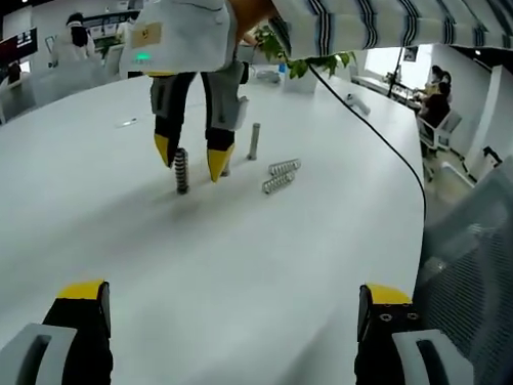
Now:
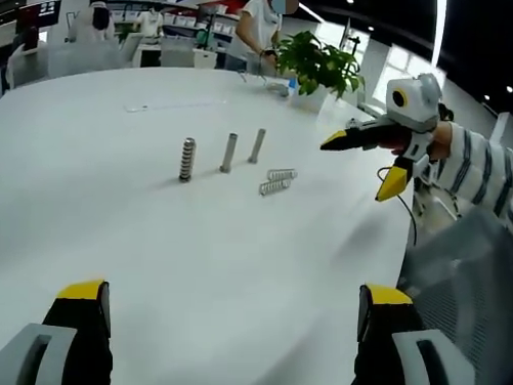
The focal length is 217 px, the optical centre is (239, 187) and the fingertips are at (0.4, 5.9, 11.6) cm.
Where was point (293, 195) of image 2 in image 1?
[299, 188]
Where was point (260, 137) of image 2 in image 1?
[256, 132]
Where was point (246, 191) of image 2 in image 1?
[249, 192]
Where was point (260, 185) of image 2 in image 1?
[263, 183]
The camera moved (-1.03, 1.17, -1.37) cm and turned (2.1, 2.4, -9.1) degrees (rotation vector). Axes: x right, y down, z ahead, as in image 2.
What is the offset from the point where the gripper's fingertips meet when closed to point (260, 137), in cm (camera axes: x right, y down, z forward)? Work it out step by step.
Match in image 1: (256, 132)
Lens distortion: small
With the camera's turn undone = (256, 132) rotated by (-2.1, -2.4, 9.1) degrees = (255, 143)
Disparity in y = 143 - 137 = 6 px, too small to triangulate
Depth ≈ 33.2 cm
Right of the camera ≈ 3.4 cm
Down from the camera ≈ -7.8 cm
From the fingertips = (right, down, depth) - fingertips = (3.4, -7.8, 33.2) - (0.4, 5.9, 11.6) = (3.0, -13.7, 21.6) cm
Between the fingers? no
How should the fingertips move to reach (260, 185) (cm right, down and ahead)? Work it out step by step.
Match in image 1: (263, 183)
Lens distortion: small
With the camera's turn undone = (263, 183) rotated by (-2.1, -2.4, 9.1) degrees = (254, 194)
Disparity in y = 194 - 185 = 9 px, too small to triangulate
Depth ≈ 30.1 cm
Right of the camera = (x - centre x) × depth / focal length = (260 - 239) × 30.1 / 217 = 2.9 cm
Down from the camera = (y - centre y) × depth / focal length = (185 - 187) × 30.1 / 217 = -0.3 cm
From the fingertips = (right, down, depth) - fingertips = (2.9, -0.3, 30.1) - (0.4, 5.9, 11.6) = (2.5, -6.2, 18.5) cm
Between the fingers? no
